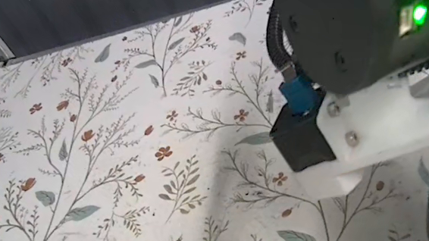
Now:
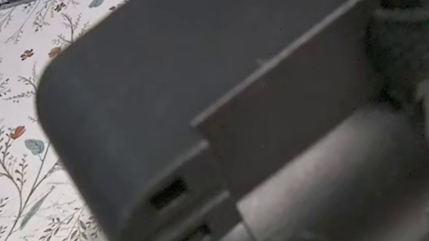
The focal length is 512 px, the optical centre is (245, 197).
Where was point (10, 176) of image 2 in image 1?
[22, 227]
